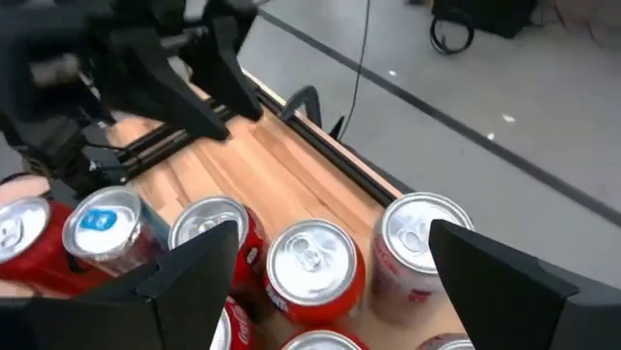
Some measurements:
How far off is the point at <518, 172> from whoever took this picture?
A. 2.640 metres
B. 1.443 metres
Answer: B
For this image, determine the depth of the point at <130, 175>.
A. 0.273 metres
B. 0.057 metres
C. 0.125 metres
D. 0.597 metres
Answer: D
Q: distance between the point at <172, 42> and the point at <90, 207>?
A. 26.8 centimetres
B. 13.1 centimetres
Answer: B
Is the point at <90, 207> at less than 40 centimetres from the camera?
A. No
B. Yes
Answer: B
